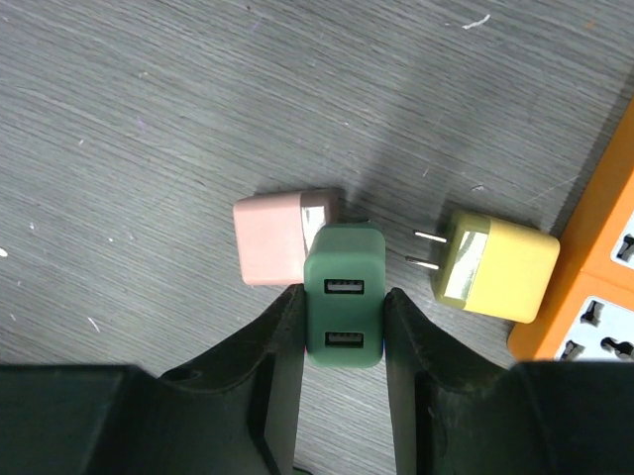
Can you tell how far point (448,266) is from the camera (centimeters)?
That's 17.9 centimeters.
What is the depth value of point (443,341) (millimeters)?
About 91 millimeters.
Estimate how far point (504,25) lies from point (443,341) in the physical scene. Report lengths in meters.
Best guess: 0.155 meters.
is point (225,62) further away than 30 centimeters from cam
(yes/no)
no
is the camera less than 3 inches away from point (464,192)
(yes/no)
no
